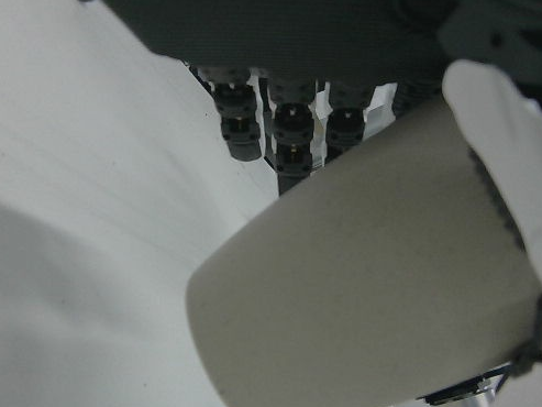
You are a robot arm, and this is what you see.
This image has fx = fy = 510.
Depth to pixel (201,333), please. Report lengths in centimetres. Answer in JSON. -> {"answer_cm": 13.3}
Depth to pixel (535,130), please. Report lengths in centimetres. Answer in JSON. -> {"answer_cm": 7.0}
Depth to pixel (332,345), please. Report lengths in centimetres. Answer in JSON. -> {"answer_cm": 11.5}
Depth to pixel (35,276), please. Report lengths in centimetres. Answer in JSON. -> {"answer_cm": 26.3}
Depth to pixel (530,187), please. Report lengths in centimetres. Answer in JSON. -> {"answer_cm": 7.5}
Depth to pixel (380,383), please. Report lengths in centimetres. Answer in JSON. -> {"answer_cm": 11.3}
